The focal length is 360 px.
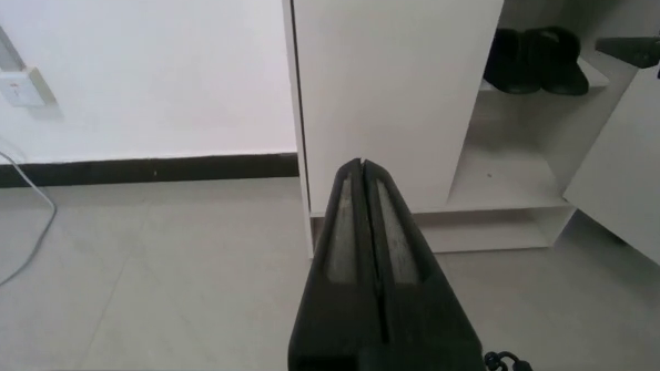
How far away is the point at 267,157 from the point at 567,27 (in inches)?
20.02

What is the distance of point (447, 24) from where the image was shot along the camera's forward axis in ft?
1.092

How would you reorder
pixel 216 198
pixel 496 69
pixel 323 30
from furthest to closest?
pixel 216 198 > pixel 496 69 > pixel 323 30

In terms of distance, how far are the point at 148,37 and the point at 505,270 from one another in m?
0.650

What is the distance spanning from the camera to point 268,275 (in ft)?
1.829

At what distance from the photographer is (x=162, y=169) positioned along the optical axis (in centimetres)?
67.4

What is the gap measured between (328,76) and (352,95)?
1.29 inches

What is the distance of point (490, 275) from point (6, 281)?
747mm

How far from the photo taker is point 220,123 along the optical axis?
2.051 ft

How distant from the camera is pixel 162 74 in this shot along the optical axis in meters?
0.563

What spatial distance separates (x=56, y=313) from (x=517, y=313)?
2.172ft

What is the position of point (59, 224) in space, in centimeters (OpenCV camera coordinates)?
(-47.4, 6.8, 62.3)

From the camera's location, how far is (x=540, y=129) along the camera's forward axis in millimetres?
556

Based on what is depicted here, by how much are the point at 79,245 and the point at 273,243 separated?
322 mm

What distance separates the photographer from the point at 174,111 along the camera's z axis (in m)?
0.604

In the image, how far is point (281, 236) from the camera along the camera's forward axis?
61.1 cm

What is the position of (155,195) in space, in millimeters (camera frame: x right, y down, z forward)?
(-327, 19, 671)

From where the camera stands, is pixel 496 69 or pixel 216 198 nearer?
pixel 496 69

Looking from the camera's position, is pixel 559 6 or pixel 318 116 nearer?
pixel 318 116

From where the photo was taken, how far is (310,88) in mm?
366

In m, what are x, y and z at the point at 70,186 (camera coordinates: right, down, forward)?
(-0.499, 0.002, 0.685)

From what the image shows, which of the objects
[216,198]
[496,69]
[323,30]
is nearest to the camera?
[323,30]
